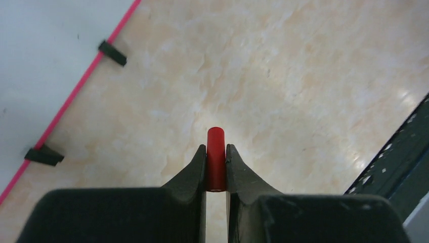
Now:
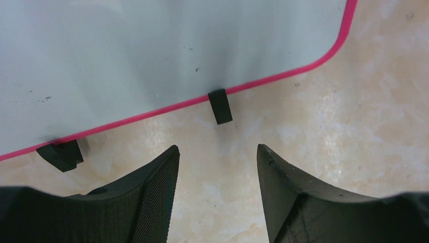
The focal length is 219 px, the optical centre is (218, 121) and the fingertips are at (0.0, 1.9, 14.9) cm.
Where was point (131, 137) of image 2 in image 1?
[82, 120]
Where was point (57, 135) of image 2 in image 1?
[30, 145]
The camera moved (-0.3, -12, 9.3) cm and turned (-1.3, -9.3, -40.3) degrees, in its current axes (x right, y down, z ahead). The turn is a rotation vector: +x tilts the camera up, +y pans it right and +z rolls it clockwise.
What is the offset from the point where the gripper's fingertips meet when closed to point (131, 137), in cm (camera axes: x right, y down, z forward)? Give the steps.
Same point in image 1: (82, 120)
Lens distortion: small
Corrected for the turn = (82, 120) rotated by (1.3, 9.3, 40.3) degrees = (155, 45)
Parallax in y = 45 - 137 = -92 px
Pixels from centre = 45 - 121 = -76 px
Depth = (focal length * move down - pixels from centre * move ahead) / parallax = (219 * (-12) - (-76) * 9.3) / (-92) = (-2628 - (-706.8)) / (-92) = -1921.2 / (-92) = 20.9 cm
Right of the camera = (x - centre x) * depth / focal length = (131 - 218) * 20.9 / 219 = -8.3 cm
Down from the camera = (y - centre y) * depth / focal length = (137 - 121) * 20.9 / 219 = 1.5 cm
Offset = (right, down, depth) - fingertips = (-8.3, 1.5, 20.9) - (0.0, 1.9, 14.9) = (-8.3, -0.4, 6.0) cm
Between the fingers? no
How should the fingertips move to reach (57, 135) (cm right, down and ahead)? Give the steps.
Same point in image 1: (30, 145)
Lens distortion: small
Corrected for the turn = (30, 145) rotated by (1.3, 9.3, 40.3) degrees = (108, 35)
Parallax in y = 35 - 135 = -100 px
Pixels from centre = 35 - 121 = -86 px
Depth = (focal length * move down - pixels from centre * move ahead) / parallax = (219 * (-12) - (-86) * 9.3) / (-100) = (-2628 - (-799.8)) / (-100) = -1828.2 / (-100) = 18.3 cm
Right of the camera = (x - centre x) * depth / focal length = (57 - 218) * 18.3 / 219 = -13.5 cm
Down from the camera = (y - centre y) * depth / focal length = (135 - 121) * 18.3 / 219 = 1.2 cm
Offset = (right, down, depth) - fingertips = (-13.5, 1.2, 18.3) - (0.0, 1.9, 14.9) = (-13.5, -0.7, 3.4) cm
Between the fingers? no
